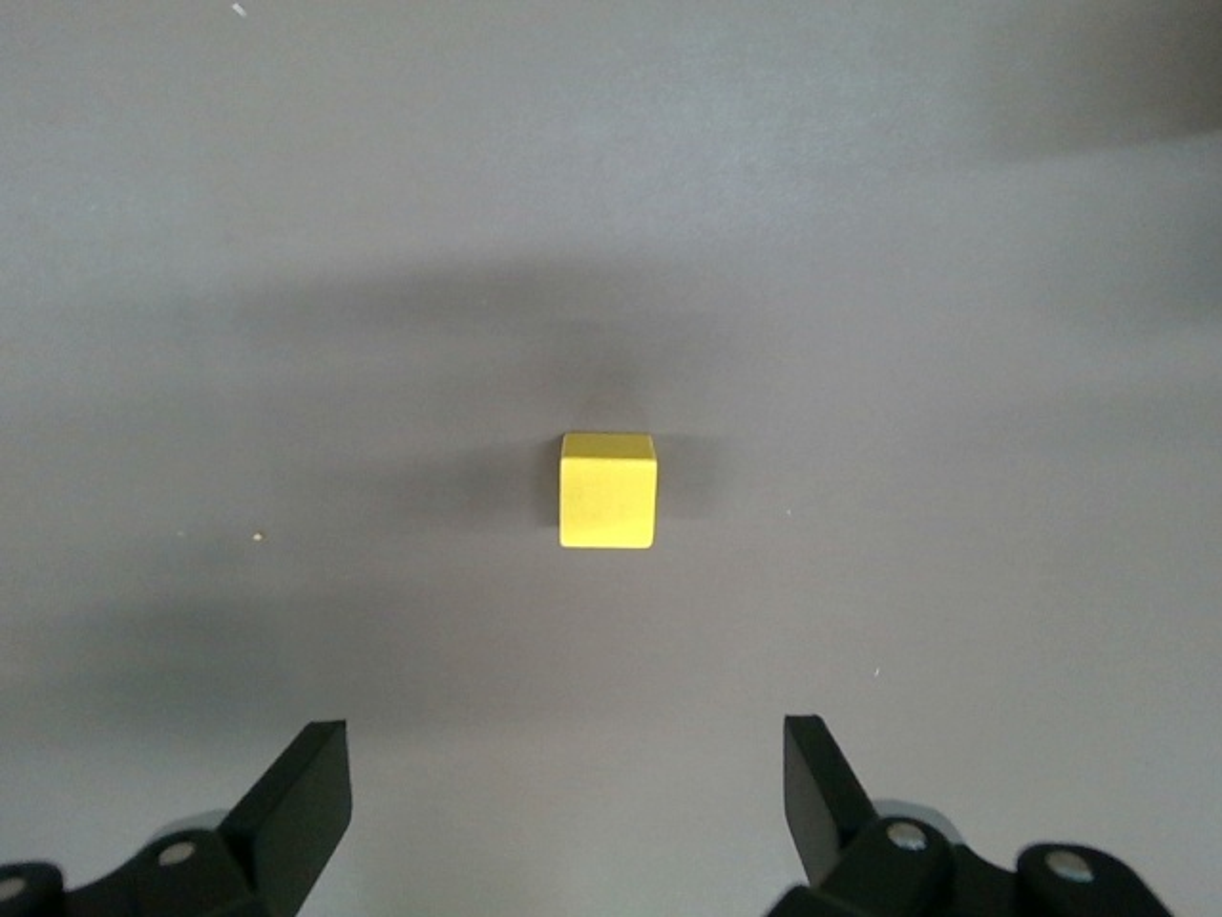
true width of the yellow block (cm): 5
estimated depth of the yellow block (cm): 38
